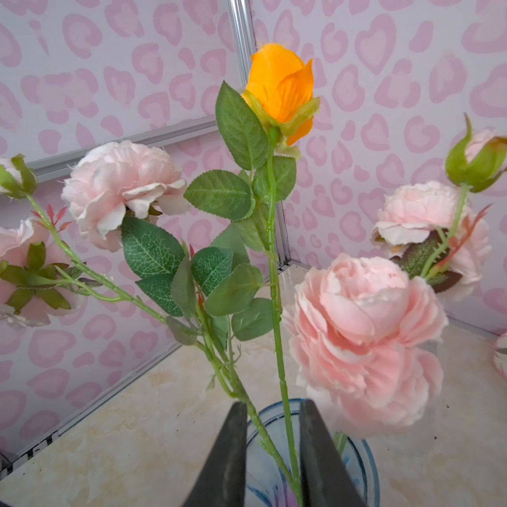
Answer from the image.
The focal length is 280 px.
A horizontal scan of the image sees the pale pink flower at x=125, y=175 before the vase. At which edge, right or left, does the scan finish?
right
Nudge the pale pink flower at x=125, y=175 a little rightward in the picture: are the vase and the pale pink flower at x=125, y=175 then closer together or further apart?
closer together
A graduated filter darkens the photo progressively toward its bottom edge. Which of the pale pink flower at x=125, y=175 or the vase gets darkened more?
the vase
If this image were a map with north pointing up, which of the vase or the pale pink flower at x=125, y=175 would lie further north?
the pale pink flower
